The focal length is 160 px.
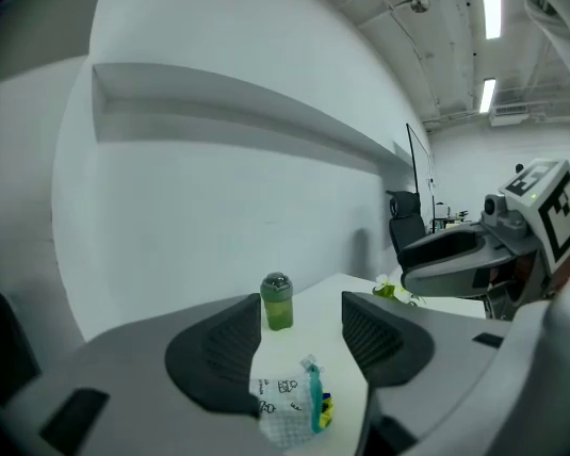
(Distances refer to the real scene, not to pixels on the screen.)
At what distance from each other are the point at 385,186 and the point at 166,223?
151.6cm

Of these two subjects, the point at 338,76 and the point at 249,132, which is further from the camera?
the point at 338,76

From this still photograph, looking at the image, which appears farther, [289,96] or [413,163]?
[413,163]

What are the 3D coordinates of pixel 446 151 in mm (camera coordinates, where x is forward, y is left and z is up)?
(2479, -3831, 1770)

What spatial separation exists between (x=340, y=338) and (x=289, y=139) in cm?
73.9

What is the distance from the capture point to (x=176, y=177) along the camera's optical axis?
0.423 metres

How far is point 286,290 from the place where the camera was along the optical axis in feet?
1.300

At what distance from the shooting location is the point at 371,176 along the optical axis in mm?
1079

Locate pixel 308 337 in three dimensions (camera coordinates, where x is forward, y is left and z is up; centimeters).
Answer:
(37.6, -5.5, -28.5)

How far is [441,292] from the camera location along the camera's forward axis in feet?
0.331

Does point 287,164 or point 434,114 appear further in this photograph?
point 434,114

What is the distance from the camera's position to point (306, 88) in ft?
1.590

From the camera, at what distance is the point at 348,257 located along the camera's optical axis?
92.5 centimetres

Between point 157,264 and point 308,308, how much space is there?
1.585 feet

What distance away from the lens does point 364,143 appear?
84.3 centimetres

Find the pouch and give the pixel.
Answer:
(279, 405)

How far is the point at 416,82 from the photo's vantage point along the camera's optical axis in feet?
4.888

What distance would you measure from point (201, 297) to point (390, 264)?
5.093ft
